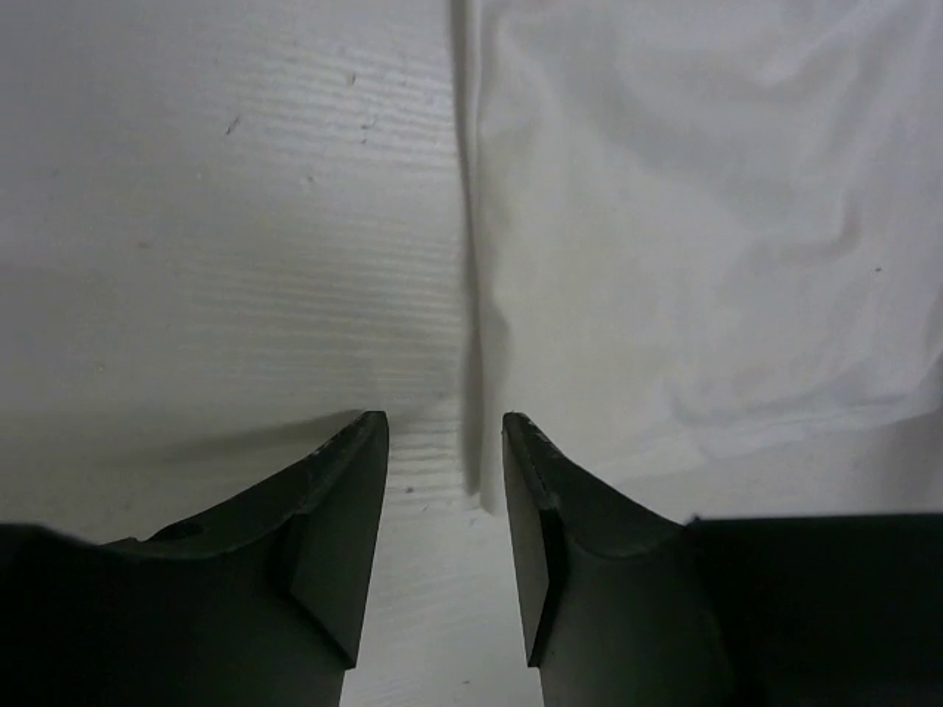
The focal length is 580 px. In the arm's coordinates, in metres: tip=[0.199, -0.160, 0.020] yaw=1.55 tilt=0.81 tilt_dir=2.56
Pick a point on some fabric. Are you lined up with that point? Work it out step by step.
Fabric: pixel (705, 180)
Going straight down, the gripper lands at: (420, 412)
Error right in the picture ≈ 0.105 m
Error up in the picture ≈ 0.066 m
Picture right, in the arm's axes = (cos(yaw), sin(yaw)) = (cos(1.55), sin(1.55)) = (0.021, 1.000)
Picture up, in the arm's axes = (-sin(yaw), cos(yaw)) = (-1.000, 0.021)
Move = error right × picture right + error up × picture up = 0.105 × (0.021, 1.000) + 0.066 × (-1.000, 0.021) = (-0.064, 0.106) m
Target = tip + move = (0.199, -0.160) + (-0.064, 0.106) = (0.135, -0.054) m
Distance to move = √((-0.064)² + 0.106²) = 0.124 m
Lined up (within 0.02 m)? 0.124 ≥ 0.02, so no
